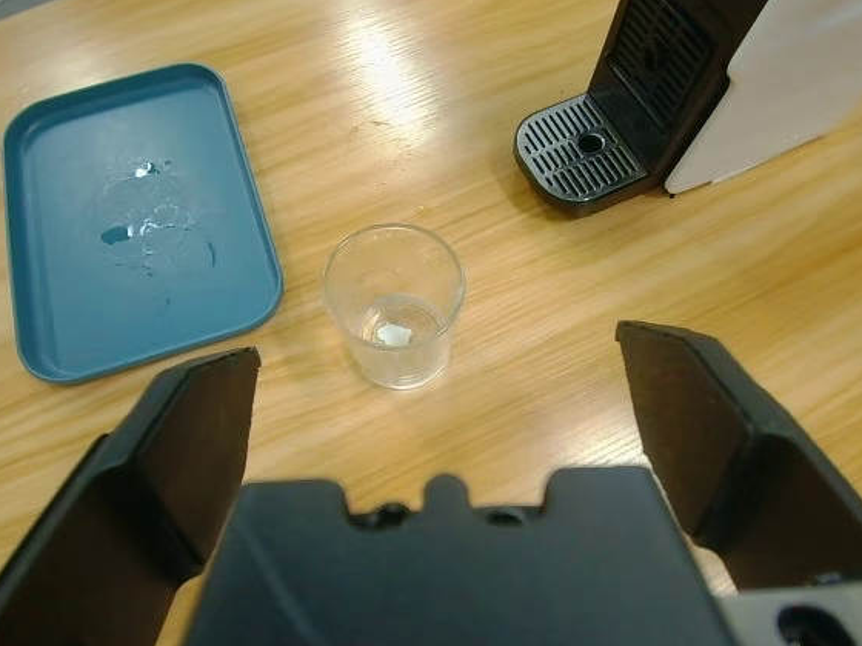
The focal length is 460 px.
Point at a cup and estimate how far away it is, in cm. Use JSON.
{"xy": [394, 277], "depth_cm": 28.9}
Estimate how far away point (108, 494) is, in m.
0.071
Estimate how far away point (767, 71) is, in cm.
24.7
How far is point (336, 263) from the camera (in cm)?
23.4
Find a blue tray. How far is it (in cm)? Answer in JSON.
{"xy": [143, 260], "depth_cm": 31.8}
